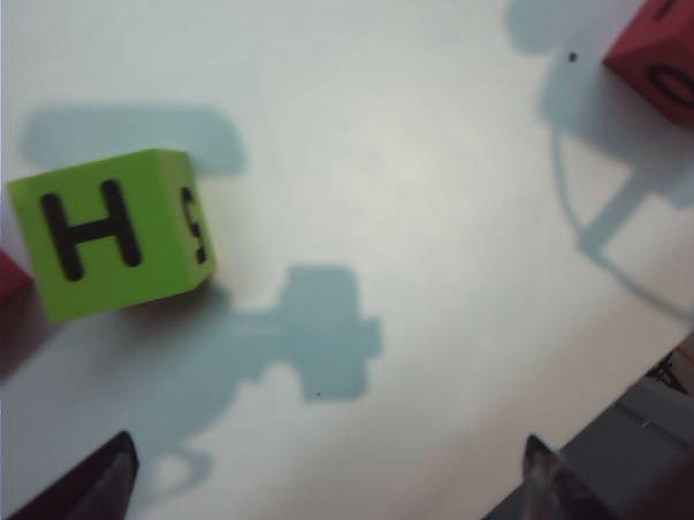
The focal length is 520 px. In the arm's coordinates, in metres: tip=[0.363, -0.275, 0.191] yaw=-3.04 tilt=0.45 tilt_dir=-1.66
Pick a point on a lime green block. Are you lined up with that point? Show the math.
Lime green block: pixel (116, 235)
Spot straight below the gripper: (327, 304)
Gap right in the picture ≈ -0.073 m
Gap up in the picture ≈ 0.034 m
Picture right, in the arm's axes = (cos(yaw), sin(yaw)) = (cos(-3.04), sin(-3.04)) = (-0.995, -0.101)
Picture up, in the arm's axes = (-sin(yaw), cos(yaw)) = (0.101, -0.995)
Move = gap right × picture right + gap up × picture up = -0.073 × (-0.995, -0.101) + 0.034 × (0.101, -0.995) = (0.076, -0.026) m
New position = tip + move = (0.363, -0.275) + (0.076, -0.026) = (0.439, -0.301) m
Length of the move = √(0.076² + (-0.026)²) = 0.080 m
Lined up (within 0.02 m)? 0.080 ≥ 0.02, so no
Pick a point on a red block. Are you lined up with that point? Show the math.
Red block: pixel (676, 51)
Spot straight below the gripper: (327, 304)
Gap right in the picture ≈ 0.132 m
Gap up in the picture ≈ 0.110 m
Picture right, in the arm's axes = (cos(yaw), sin(yaw)) = (cos(-3.04), sin(-3.04)) = (-0.995, -0.101)
Picture up, in the arm's axes = (-sin(yaw), cos(yaw)) = (0.101, -0.995)
Move = gap right × picture right + gap up × picture up = 0.132 × (-0.995, -0.101) + 0.110 × (0.101, -0.995) = (-0.120, -0.123) m
New position = tip + move = (0.363, -0.275) + (-0.120, -0.123) = (0.243, -0.398) m
Length of the move = √((-0.120)² + (-0.123)²) = 0.172 m
Lined up (within 0.02 m)? 0.172 ≥ 0.02, so no
